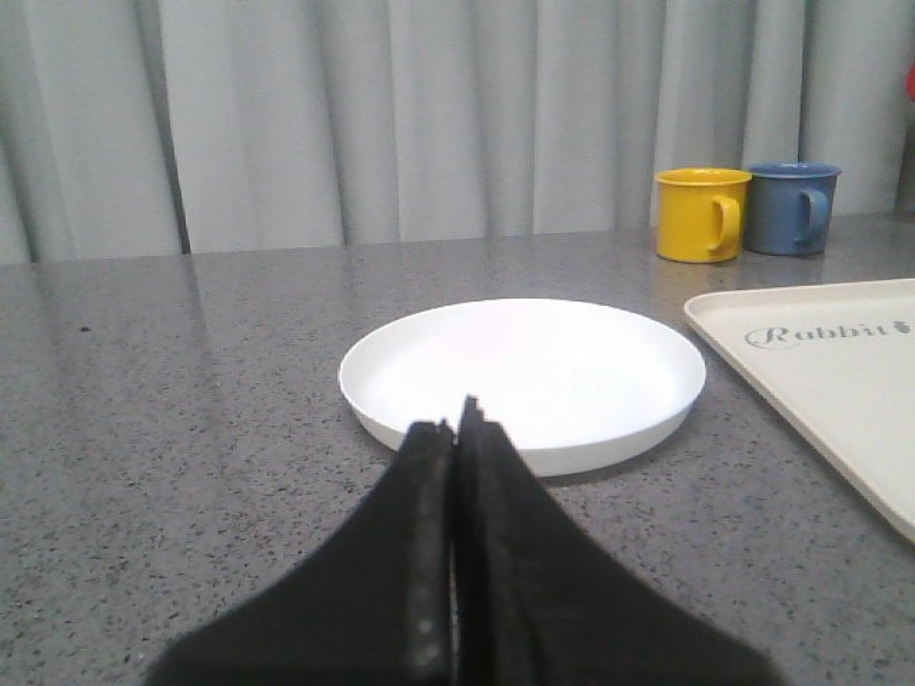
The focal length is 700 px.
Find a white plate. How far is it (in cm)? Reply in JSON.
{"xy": [586, 382], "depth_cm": 37.8}
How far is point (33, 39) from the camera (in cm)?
61.1
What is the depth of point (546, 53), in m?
0.652
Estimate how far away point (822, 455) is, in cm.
29.3
